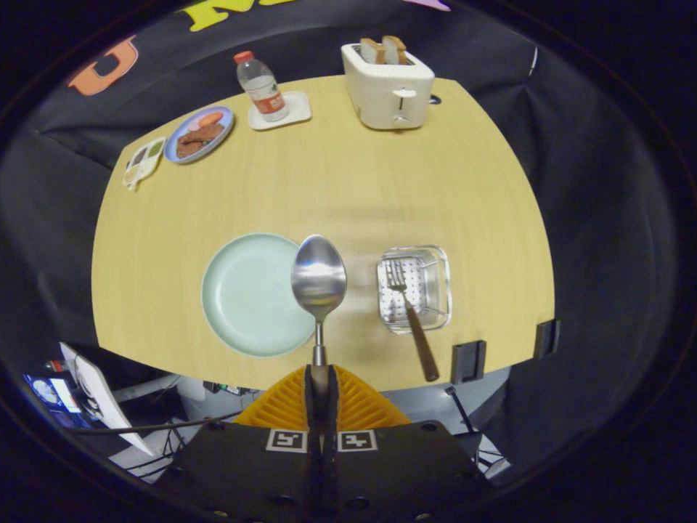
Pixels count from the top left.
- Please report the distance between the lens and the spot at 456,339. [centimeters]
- around 30.8 centimeters
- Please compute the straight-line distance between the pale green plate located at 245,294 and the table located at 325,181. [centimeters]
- around 24.7 centimeters
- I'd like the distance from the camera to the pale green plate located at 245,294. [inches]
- around 13.2 inches
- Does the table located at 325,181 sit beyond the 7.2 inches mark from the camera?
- yes
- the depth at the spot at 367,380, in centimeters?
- around 30.6 centimeters
